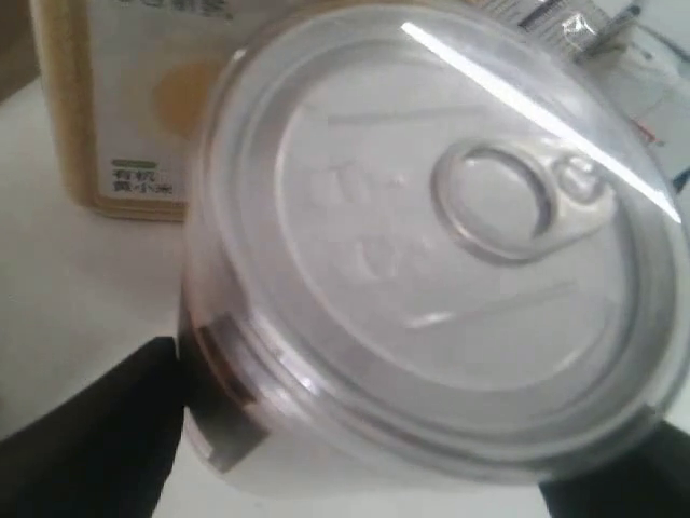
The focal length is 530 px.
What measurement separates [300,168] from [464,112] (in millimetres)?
34

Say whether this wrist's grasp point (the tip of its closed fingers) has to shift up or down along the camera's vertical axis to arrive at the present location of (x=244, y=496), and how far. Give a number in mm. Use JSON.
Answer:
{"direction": "down", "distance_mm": 42}

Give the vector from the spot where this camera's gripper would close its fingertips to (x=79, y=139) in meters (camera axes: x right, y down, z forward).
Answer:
(-0.070, -0.057, 0.019)

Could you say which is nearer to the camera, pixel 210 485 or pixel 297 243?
pixel 297 243

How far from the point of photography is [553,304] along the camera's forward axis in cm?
8.5

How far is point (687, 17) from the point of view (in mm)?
165

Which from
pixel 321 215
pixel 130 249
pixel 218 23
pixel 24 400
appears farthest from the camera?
pixel 130 249

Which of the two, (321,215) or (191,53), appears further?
(191,53)

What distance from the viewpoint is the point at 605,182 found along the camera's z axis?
9.7 cm

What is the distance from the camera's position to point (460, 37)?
10.3 centimetres

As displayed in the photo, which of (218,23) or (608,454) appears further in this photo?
(218,23)

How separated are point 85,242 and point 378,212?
0.410 ft

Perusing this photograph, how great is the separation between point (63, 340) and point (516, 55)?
0.14 meters

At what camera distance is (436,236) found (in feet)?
0.28

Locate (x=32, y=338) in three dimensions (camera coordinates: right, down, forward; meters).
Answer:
(-0.090, 0.030, 0.155)

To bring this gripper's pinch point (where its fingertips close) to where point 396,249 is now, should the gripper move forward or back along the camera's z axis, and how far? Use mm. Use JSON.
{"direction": "back", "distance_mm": 36}

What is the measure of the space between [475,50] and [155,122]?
84 millimetres

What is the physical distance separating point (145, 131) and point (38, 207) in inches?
2.29

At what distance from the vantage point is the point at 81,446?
0.07 metres

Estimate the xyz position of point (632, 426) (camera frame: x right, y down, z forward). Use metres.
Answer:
(0.040, 0.027, 0.075)

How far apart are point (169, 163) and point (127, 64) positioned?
0.04 meters

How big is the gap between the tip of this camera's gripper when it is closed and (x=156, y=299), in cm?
8.2

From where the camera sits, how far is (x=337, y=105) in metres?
0.09

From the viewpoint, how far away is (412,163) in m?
0.09

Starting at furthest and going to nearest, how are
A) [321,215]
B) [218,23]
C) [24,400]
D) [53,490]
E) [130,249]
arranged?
[130,249] → [24,400] → [218,23] → [321,215] → [53,490]

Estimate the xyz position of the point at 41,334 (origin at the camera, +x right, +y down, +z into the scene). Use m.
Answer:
(-0.088, 0.029, 0.157)

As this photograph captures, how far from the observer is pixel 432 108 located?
97 millimetres
